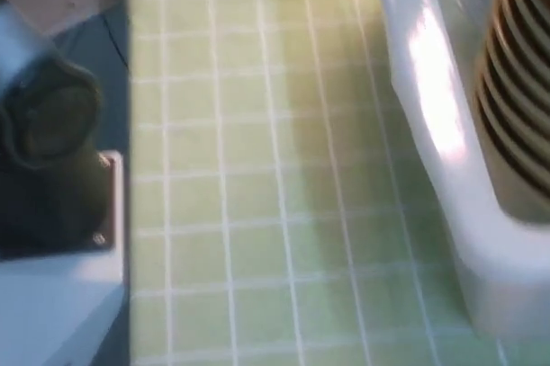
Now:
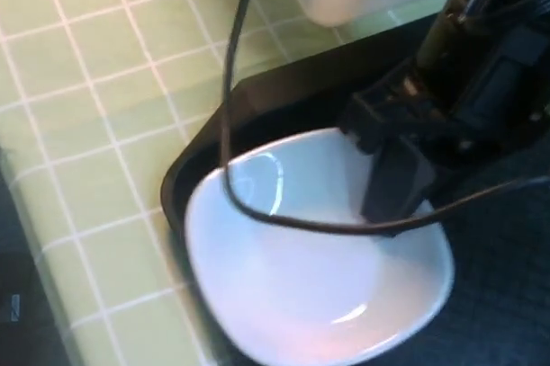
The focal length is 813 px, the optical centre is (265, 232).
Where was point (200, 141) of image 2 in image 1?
out of view
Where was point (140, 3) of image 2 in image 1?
[306, 280]
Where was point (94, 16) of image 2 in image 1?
[259, 284]
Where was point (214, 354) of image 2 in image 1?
out of view
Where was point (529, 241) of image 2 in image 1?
out of view
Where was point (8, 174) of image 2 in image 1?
out of view
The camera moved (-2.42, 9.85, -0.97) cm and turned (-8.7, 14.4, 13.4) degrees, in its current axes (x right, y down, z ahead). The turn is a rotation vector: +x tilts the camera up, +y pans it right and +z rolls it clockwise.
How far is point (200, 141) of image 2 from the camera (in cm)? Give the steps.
Same point in image 1: out of view, so can't triangulate
Estimated depth ≈ 42.7 cm
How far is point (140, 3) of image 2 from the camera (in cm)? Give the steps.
Same point in image 1: (306, 280)
Lens distortion: small
Without the rotation = (306, 280) rotated by (8.7, -14.4, -13.4) degrees = (96, 170)
Disparity in y = 170 - 3 = 167 px
Pixels from centre = 170 - 232 = -62 px
Depth = (focal length * move down - pixels from centre * move ahead) / disparity = (813 * 9.85 - (-62) * (-0.97)) / 167 = (8008.05 - 60.14) / 167 = 7947.91 / 167 = 47.6 cm
